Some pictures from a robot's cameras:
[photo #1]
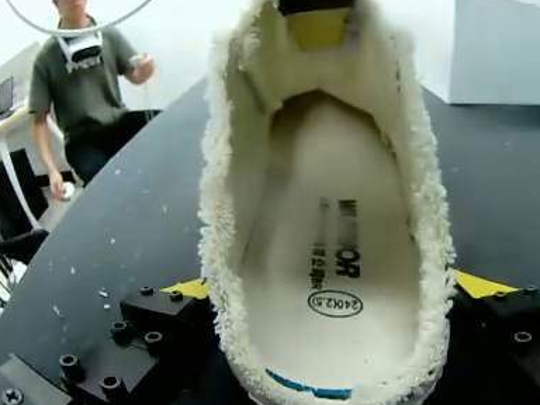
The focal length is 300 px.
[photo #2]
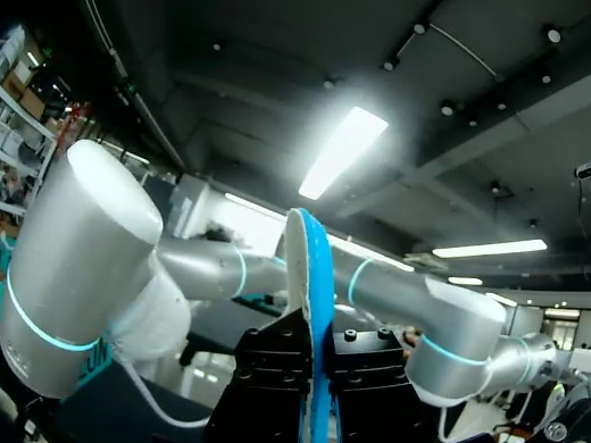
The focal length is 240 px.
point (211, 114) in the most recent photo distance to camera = 316.1 cm
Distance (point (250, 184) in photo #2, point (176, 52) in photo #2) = 265.4 cm
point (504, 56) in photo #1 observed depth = 23.4 cm
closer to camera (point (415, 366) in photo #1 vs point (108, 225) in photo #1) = point (415, 366) in photo #1
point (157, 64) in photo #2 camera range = 218.1 cm
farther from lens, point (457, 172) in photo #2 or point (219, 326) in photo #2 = point (457, 172) in photo #2
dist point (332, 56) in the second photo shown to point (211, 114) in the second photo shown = 213.6 cm
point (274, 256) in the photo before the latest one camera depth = 11.1 cm
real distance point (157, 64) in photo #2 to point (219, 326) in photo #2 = 305.1 cm
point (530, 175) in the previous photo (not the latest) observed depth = 15.6 cm
